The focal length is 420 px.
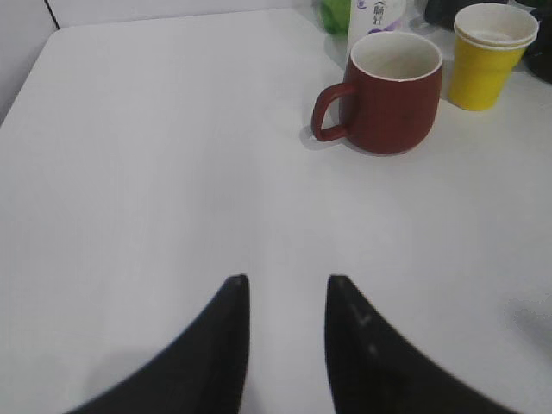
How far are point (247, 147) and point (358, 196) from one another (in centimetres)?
11.7

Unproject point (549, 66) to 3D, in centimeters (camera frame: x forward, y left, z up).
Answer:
(42.4, -27.1, 12.5)

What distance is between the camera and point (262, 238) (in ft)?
1.085

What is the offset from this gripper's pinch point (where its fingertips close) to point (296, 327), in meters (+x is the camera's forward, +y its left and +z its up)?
(0.161, -0.011, -0.057)

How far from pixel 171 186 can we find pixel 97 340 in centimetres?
13.9

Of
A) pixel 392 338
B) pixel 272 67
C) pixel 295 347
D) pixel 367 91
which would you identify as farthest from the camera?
pixel 272 67

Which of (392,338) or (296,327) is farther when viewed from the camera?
(296,327)

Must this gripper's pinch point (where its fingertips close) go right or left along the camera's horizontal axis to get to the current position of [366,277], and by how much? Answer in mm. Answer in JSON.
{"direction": "right", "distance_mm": 62}

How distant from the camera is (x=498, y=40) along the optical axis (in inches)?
15.73

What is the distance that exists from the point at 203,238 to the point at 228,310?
0.244 m

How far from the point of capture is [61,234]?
0.345 metres

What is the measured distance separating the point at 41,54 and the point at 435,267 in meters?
0.521

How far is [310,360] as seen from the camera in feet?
0.876

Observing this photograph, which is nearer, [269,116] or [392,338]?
[392,338]

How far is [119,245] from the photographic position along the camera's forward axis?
334 mm

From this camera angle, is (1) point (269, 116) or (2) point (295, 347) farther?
(1) point (269, 116)

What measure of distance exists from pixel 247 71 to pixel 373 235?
0.875ft

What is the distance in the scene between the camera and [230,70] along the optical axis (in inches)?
19.61

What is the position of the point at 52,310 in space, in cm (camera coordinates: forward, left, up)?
(30.1, 15.7, -8.2)

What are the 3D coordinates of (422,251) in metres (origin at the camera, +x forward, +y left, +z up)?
(0.315, -0.108, -0.043)

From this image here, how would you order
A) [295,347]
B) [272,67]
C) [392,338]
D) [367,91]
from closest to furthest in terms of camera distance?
[392,338], [295,347], [367,91], [272,67]

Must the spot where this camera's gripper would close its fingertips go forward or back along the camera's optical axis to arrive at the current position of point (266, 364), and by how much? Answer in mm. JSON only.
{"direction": "forward", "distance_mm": 146}

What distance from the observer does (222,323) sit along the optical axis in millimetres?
89

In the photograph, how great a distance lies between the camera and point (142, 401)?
0.063m

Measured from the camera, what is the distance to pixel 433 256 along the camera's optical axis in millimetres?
311

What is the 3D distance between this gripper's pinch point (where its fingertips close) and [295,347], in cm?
16.7
